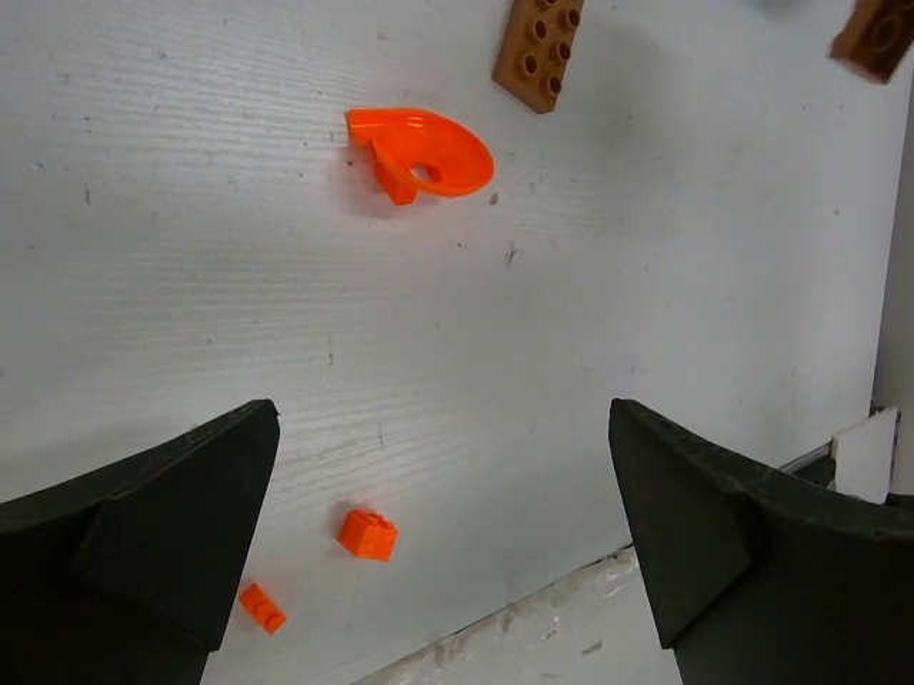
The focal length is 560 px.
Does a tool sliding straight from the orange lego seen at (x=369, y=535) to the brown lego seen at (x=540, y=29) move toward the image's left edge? no
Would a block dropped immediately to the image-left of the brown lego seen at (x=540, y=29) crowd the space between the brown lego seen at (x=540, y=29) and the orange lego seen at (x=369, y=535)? yes
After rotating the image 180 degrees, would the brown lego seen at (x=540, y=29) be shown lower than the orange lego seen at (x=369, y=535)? yes
